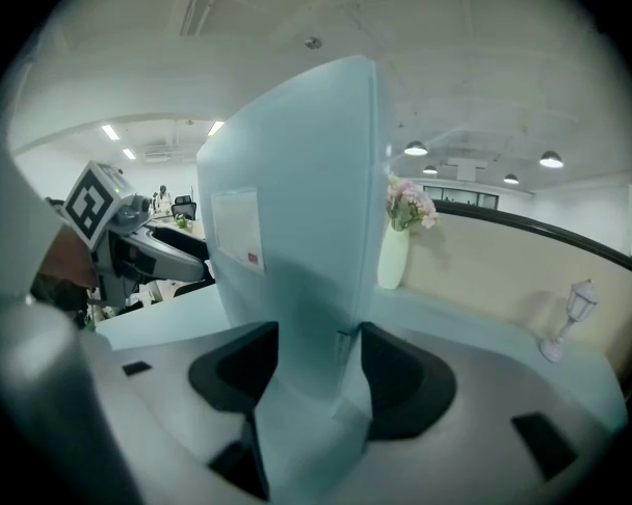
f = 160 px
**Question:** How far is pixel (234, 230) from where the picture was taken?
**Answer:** approx. 123mm

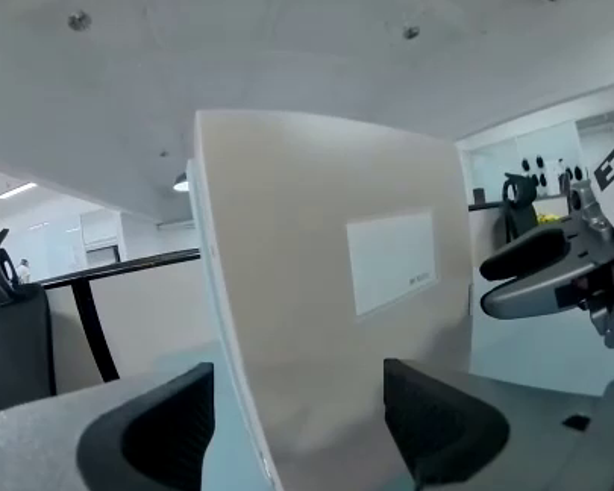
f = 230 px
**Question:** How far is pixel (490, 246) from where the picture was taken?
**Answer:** approx. 980mm

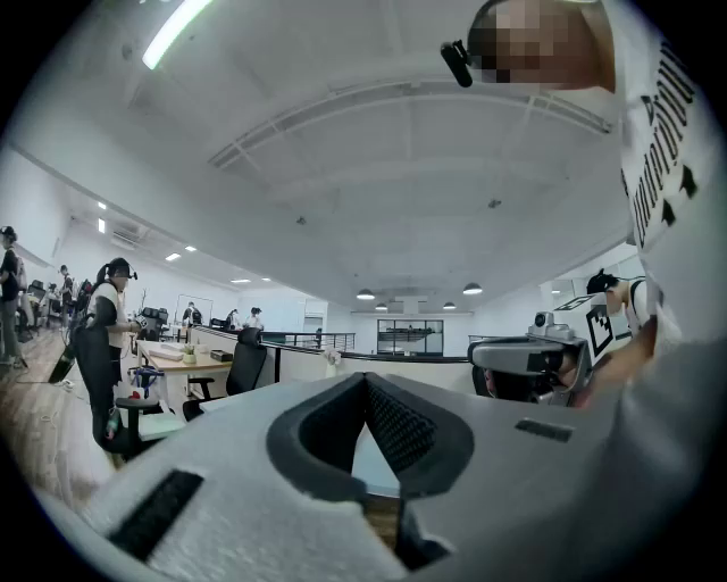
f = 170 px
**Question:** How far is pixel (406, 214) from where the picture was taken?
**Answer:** approx. 3216mm

